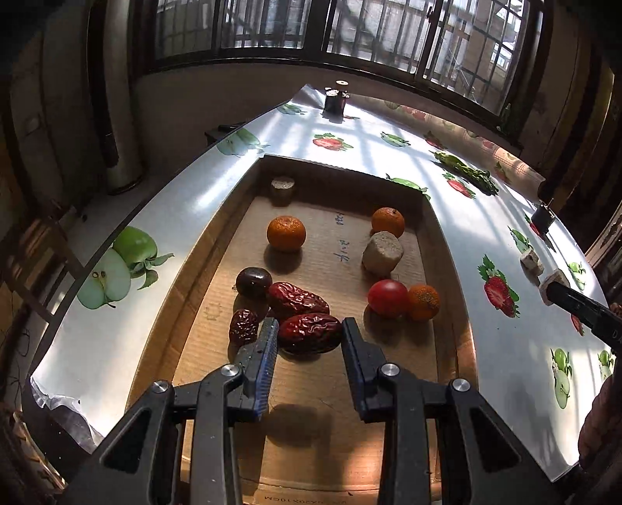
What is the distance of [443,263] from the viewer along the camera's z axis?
20.0cm

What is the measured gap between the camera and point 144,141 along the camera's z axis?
4.512 feet

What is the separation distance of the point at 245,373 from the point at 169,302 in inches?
3.41

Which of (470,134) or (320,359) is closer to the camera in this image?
(320,359)

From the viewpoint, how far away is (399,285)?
173 mm

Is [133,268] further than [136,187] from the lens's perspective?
No

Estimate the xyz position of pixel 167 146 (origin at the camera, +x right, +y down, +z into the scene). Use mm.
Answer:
(-1076, -872, 1415)

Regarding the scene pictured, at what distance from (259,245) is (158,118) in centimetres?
178.2

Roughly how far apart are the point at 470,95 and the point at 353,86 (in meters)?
0.760

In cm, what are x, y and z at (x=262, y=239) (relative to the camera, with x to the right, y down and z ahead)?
(-4.4, -2.0, 21.9)

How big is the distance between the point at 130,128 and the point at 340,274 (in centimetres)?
192.8

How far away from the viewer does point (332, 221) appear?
248mm

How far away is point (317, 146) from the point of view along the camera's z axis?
38.3 centimetres

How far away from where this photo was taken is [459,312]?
0.529 ft

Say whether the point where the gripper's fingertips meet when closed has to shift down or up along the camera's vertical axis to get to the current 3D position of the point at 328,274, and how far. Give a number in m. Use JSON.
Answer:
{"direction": "up", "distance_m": 0.024}

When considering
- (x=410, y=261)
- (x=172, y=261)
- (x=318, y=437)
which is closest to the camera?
(x=318, y=437)

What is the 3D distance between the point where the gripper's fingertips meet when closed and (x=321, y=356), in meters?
0.040

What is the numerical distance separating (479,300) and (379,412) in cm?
22.5

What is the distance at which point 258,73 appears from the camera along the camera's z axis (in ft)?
3.297

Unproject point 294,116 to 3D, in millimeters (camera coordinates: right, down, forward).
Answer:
(-36, -335, 479)

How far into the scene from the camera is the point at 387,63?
0.964 metres

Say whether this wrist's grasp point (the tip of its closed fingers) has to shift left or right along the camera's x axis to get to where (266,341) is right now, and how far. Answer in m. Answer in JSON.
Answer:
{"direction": "left", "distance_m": 0.018}

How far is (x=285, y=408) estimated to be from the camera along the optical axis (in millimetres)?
130

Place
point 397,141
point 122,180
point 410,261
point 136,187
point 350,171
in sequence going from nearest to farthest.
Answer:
point 410,261
point 350,171
point 397,141
point 122,180
point 136,187

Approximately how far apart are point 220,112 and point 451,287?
156.2cm

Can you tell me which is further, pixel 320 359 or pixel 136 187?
pixel 136 187

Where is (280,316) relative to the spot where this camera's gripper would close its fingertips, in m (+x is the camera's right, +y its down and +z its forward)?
(-0.020, 0.001, 0.026)
